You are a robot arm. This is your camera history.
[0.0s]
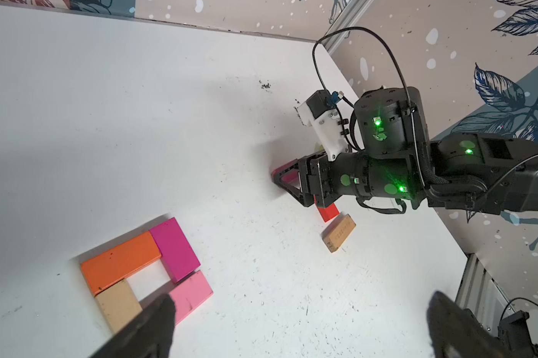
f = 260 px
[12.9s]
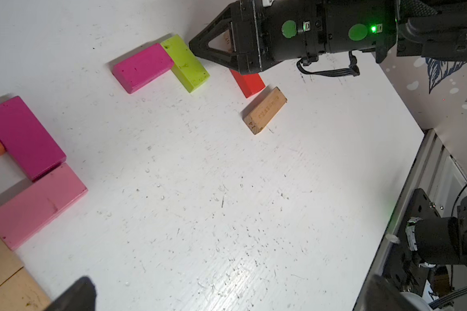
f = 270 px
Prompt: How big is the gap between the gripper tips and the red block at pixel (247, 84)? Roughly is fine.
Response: 29 cm

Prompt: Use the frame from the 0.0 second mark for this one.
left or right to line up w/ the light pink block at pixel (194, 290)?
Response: left

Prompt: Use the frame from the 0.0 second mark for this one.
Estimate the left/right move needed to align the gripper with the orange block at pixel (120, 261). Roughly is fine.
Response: left by 17 cm

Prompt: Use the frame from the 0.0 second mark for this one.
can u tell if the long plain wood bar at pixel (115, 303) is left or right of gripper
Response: left

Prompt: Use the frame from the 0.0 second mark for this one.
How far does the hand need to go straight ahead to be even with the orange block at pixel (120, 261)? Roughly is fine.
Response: 12 cm

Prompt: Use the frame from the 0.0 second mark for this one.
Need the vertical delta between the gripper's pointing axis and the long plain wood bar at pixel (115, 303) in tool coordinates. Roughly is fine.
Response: down by 13 cm

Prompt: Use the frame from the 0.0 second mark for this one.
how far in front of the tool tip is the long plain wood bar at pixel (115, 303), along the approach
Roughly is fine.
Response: 9 cm

